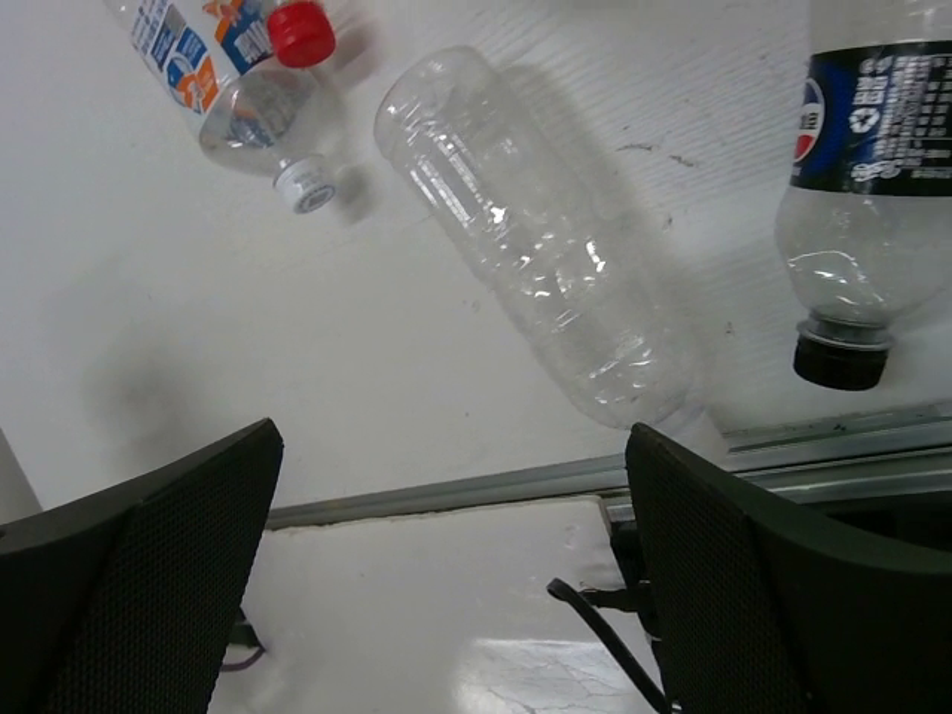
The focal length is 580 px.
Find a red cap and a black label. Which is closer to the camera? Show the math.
Red cap: pixel (299, 26), depth ≈ 27.9 cm
Black label: pixel (873, 134), depth ≈ 16.8 cm
Compare the depths: 16.8 < 27.9
Closer to the camera: black label
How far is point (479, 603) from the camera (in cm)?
39.6
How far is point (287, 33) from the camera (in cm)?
28.0
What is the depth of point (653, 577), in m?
0.12
